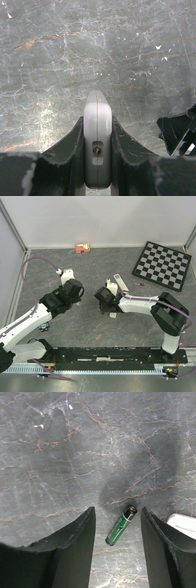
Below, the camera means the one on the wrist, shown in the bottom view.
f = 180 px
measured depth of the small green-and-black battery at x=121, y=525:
0.16 m
